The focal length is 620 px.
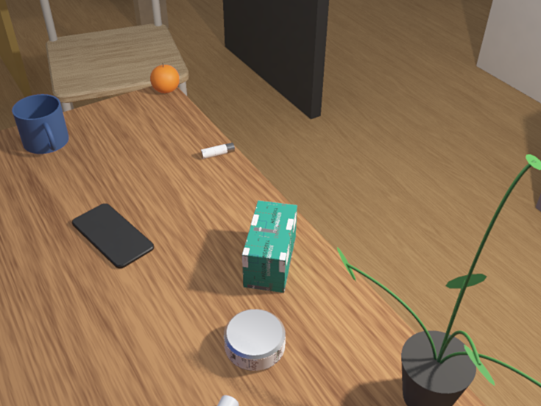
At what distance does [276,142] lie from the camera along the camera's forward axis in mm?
2551

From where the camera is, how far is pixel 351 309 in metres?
0.94

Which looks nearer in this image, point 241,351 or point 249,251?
point 241,351

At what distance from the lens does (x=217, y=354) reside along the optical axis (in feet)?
2.88

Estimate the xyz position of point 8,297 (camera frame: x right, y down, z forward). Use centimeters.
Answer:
(-40.0, 14.4, 94.9)

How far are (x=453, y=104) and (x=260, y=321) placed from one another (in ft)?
7.08

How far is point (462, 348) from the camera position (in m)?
0.79

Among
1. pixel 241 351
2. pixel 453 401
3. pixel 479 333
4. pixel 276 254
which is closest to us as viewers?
pixel 453 401

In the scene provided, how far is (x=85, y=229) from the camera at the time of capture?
3.445 feet

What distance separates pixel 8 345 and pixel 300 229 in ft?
1.59

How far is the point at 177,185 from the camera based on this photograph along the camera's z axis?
1.15 meters

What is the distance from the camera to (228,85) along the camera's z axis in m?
2.88

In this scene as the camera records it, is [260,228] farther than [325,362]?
Yes

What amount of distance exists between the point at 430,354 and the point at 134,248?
497 millimetres

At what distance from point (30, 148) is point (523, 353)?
56.33 inches

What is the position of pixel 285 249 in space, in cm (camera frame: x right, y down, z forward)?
(2.2, 6.9, 92.6)

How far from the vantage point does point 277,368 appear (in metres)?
0.86
